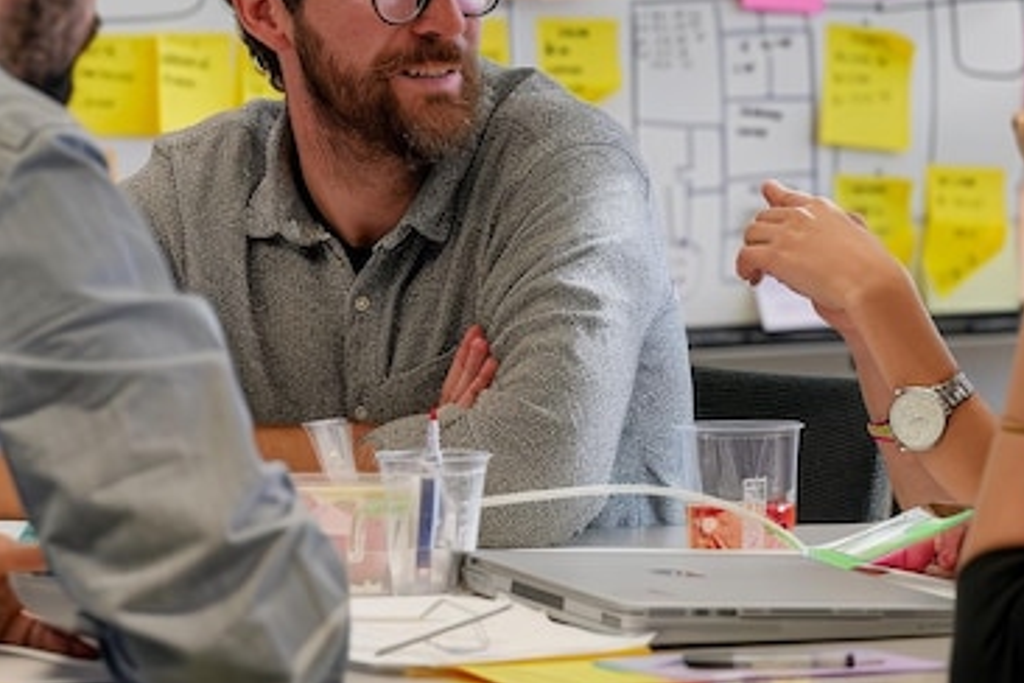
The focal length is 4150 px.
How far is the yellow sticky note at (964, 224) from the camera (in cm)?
683.2
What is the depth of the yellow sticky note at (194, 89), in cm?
639.7
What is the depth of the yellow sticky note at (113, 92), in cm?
638.8
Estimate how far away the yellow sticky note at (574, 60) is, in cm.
660.7
